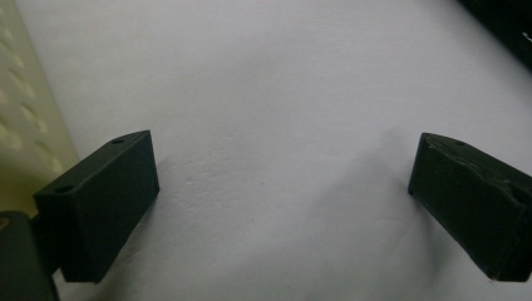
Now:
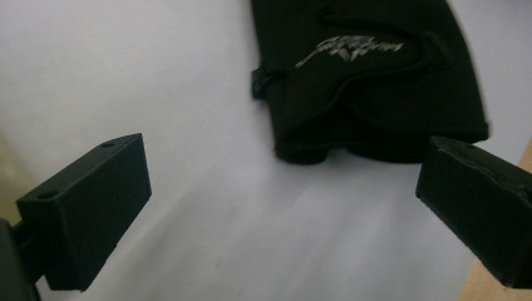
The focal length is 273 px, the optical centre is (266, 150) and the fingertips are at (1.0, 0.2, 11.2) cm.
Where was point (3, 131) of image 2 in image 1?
[62, 109]
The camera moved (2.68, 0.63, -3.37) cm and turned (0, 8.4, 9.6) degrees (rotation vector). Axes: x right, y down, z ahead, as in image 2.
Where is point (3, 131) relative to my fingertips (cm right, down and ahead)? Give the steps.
Same point in image 1: (62, 109)
Lens distortion: small
With the camera's turn undone = (62, 109) rotated by (0, -8.4, -9.6) degrees = (-13, 146)
Parallax in x = -13 − 3 = -16 px
Pixels from centre = -13 − 266 = -279 px
Depth = (focal length × move right − pixels from centre × move ahead) / parallax = (273 × 2.68 − (-279) × (-3.37)) / (-16) = (731.64 − 940.23) / (-16) = -208.59 / (-16) = 13.0 cm
Right of the camera = (x − centre x) × depth / focal length = (3 − 266) × 13.0 / 273 = -12.5 cm
Down from the camera = (y − centre y) × depth / focal length = (131 − 150) × 13.0 / 273 = -0.9 cm
From the fingertips = (right, down, depth) − fingertips = (-12.5, -0.9, 13.0) − (1.0, 0.2, 11.2) = (-13.5, -1.1, 1.8) cm
Between the fingers? no
